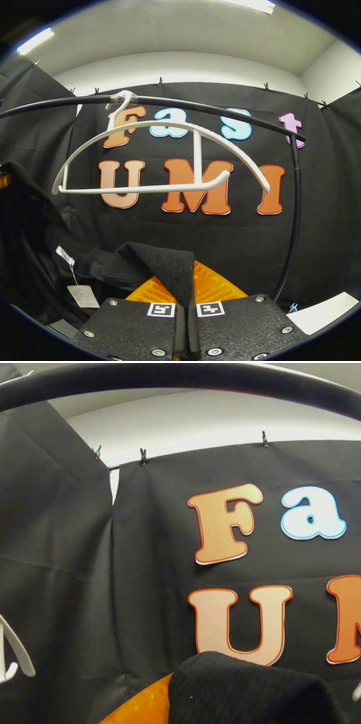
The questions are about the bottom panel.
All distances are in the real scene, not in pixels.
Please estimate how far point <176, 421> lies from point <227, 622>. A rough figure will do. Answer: Looks like 1.60 metres.
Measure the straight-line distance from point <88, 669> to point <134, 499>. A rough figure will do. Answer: About 0.75 metres, straight-line.
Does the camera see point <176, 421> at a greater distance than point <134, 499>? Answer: Yes.
